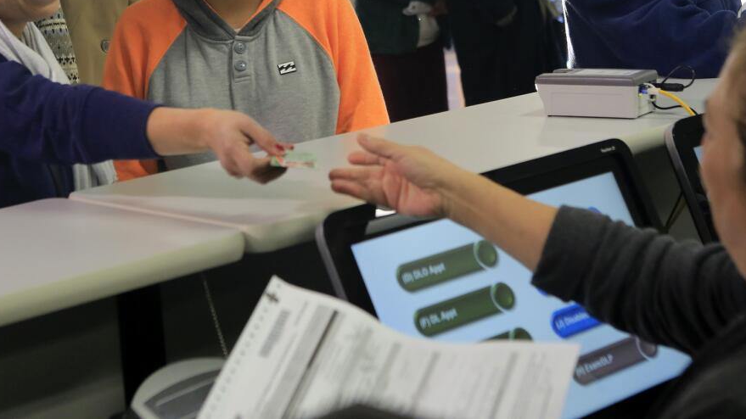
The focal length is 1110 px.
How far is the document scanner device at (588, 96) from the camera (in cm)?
184.6
